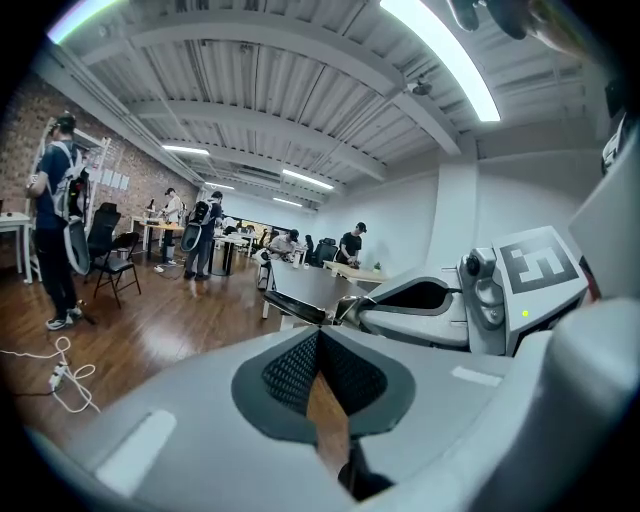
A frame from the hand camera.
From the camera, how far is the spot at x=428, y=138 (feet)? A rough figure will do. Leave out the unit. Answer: 6
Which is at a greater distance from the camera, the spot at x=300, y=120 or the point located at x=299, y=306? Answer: spot at x=300, y=120
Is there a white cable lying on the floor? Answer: Yes, on the left.
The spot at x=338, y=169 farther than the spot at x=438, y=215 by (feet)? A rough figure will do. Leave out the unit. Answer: 7
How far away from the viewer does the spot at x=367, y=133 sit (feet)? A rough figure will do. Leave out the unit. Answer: 7
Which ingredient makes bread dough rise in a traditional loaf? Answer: Yeast.
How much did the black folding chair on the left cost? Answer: The photo can't show what the chair cost.
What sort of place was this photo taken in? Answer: It's a large indoor workspace with a brown wooden floor, a brick wall and several people at tables.
